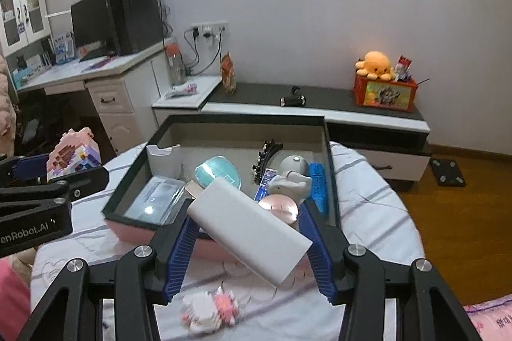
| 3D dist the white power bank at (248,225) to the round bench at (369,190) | 29.1 centimetres. |
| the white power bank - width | 2.2 centimetres. |
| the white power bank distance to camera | 8.8 centimetres. |
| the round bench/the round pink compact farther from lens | The round bench. |
